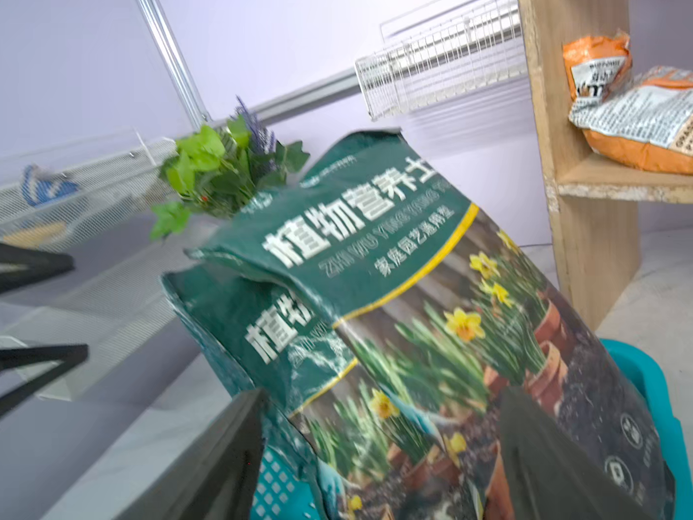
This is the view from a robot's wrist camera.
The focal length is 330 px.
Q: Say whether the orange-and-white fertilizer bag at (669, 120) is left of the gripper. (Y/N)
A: N
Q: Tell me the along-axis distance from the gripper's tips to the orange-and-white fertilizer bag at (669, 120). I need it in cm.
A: 21.7
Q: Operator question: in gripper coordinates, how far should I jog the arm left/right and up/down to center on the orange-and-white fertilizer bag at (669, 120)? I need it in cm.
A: right by 23.9; up by 3.3
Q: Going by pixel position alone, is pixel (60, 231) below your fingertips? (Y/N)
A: N
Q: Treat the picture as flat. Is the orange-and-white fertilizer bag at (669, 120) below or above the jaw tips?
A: above
